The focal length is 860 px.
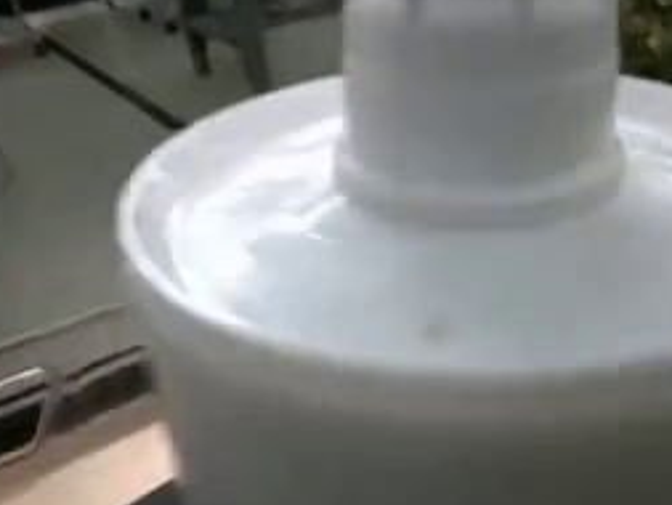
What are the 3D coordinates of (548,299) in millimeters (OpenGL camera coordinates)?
(13, -3, -51)

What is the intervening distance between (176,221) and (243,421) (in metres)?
0.02

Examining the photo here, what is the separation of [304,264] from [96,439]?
14.43 inches

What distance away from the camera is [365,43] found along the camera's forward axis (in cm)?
5.7

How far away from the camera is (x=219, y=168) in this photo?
68 millimetres

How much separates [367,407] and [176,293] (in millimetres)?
15

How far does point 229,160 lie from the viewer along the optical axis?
6.9 centimetres

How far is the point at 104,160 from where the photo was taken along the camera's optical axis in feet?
9.61

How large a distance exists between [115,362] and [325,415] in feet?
1.25

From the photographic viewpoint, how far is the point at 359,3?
2.23 inches

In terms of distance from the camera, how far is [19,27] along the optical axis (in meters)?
3.98

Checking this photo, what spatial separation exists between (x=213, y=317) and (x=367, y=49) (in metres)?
0.02

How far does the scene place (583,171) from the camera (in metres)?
0.06

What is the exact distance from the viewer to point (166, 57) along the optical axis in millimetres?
3907

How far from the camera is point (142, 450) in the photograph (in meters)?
0.39

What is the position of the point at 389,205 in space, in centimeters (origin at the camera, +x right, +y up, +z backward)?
(0.4, 0.3, -5.8)

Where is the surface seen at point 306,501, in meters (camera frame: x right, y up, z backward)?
(-0.002, -0.016, -0.053)

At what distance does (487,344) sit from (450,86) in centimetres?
1.7
